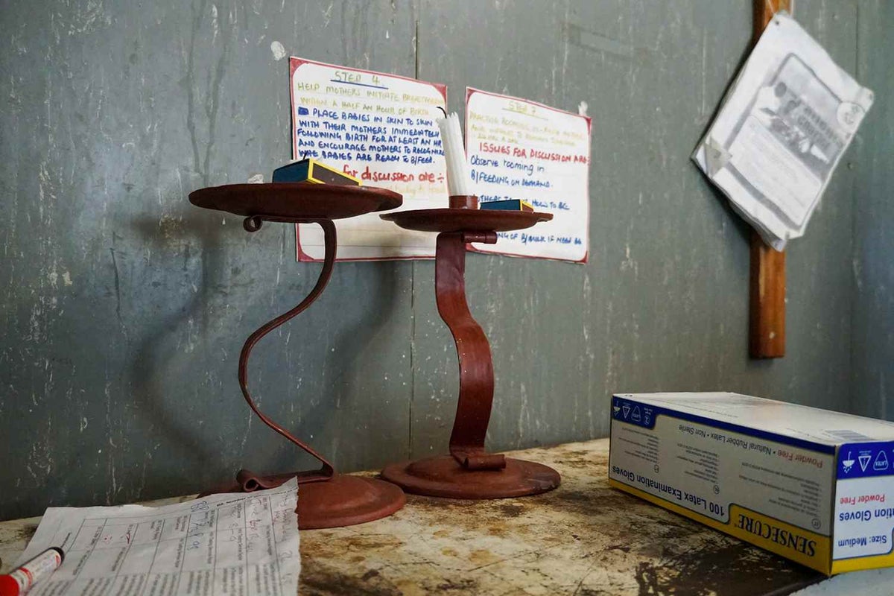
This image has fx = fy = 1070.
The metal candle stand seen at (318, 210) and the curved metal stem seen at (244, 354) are 14.6 cm apart.
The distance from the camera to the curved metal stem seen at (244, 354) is 94.6 cm.
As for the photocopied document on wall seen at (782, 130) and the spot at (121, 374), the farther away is the photocopied document on wall seen at (782, 130).
